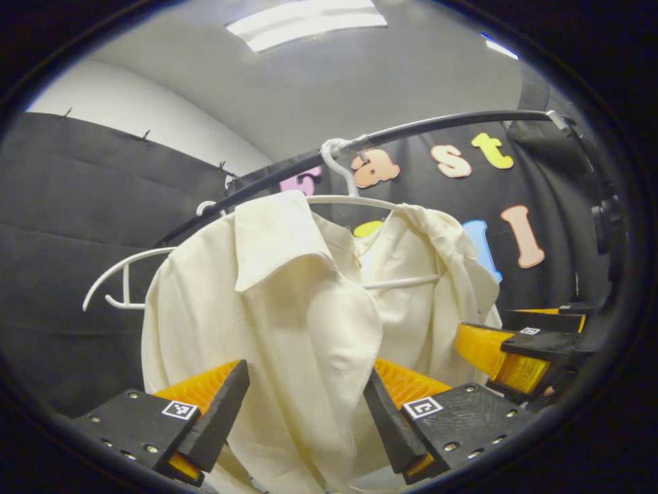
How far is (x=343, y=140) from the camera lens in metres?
0.241

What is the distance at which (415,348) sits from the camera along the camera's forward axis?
192mm

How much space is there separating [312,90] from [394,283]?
2.450 metres

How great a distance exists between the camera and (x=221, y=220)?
163 mm

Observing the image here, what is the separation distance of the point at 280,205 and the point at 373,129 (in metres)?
2.807

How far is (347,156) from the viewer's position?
0.242 metres

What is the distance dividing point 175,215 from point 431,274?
106.8cm

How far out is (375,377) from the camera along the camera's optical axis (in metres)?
0.105

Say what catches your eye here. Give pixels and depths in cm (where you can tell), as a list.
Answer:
- black rail [443,124]: 20.1 cm
- empty white hanger [126,274]
- cream collared shirt [300,322]: 14.4 cm

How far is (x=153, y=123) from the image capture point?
3.179ft

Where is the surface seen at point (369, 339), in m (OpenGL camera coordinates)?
(0.022, -0.055, -0.104)

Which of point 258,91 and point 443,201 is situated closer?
point 443,201

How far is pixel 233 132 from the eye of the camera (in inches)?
79.59

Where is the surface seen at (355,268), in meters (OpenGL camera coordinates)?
(0.028, -0.026, -0.228)

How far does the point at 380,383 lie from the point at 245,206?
173 mm

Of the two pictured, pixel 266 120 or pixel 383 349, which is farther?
pixel 266 120

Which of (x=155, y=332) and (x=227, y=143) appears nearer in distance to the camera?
(x=155, y=332)

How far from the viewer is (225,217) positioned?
6.47 inches
